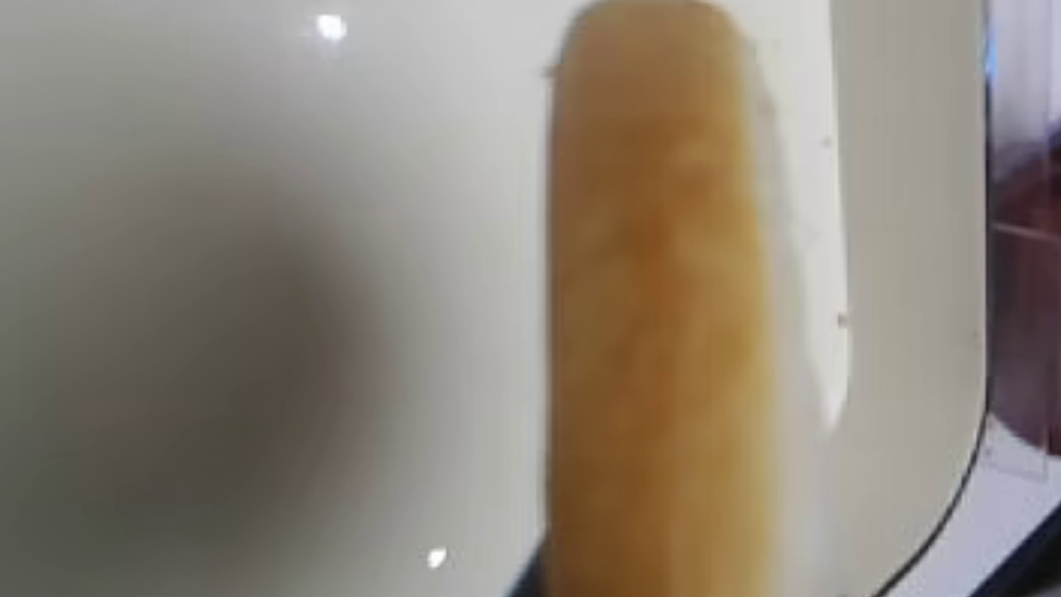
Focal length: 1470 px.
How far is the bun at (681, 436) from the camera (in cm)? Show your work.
Real span ≈ 1.5 cm
Edge pixels: (549, 445), (819, 427)
Span in pixels = √((819 − 549)² + (445 − 427)²) = 271 px
Depth = focal length × real span / span in pixels = 1470 × 1.5 / 271 = 8.1 cm
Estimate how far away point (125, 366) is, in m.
0.16
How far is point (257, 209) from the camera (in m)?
0.17
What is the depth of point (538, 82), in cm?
19.7
